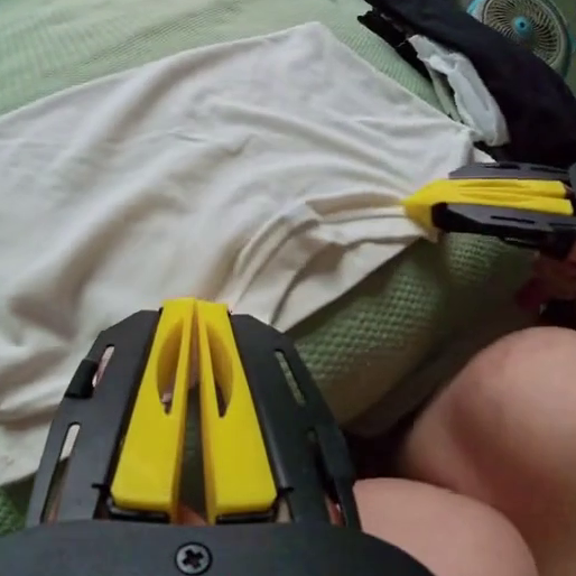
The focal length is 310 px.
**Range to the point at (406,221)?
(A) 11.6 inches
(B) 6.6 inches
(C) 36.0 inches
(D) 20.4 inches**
A

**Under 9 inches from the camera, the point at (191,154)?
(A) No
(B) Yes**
A

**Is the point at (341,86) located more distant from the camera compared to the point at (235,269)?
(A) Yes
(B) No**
A

